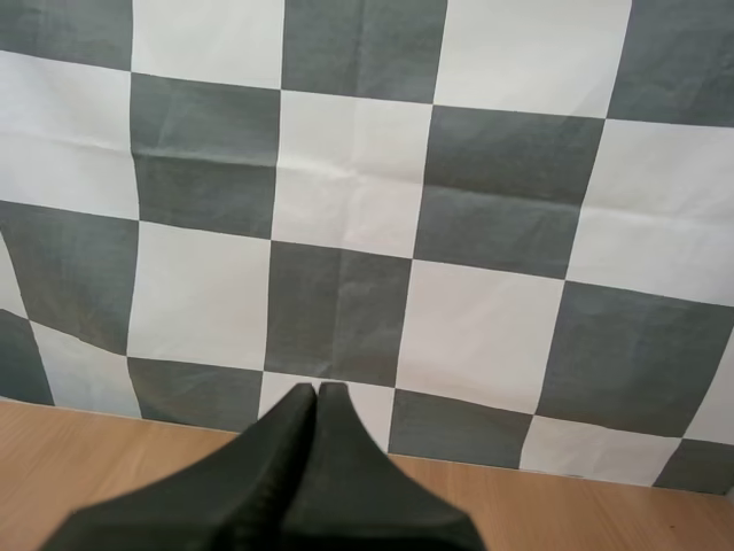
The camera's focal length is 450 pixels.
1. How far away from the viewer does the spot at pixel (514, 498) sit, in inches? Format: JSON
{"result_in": 18.9}
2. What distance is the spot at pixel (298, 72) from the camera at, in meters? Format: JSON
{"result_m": 0.439}
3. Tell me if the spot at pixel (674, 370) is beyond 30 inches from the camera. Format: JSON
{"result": false}
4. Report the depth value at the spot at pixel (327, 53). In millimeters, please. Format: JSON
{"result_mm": 430}
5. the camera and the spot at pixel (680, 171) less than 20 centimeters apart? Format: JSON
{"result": false}
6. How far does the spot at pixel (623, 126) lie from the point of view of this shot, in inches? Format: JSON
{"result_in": 15.7}
